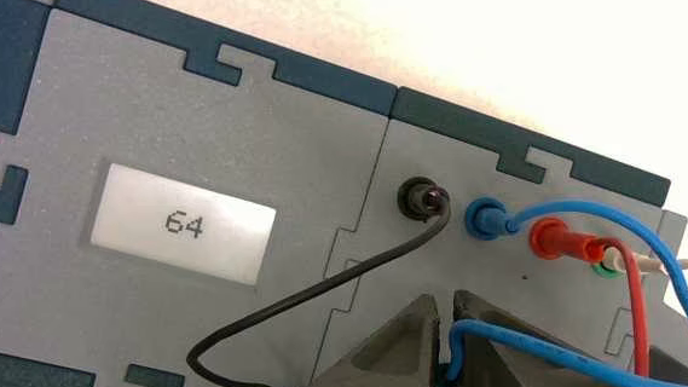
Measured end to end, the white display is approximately 5 centimetres.
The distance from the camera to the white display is 15 centimetres.
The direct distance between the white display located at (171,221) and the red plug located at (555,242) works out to 12 centimetres.
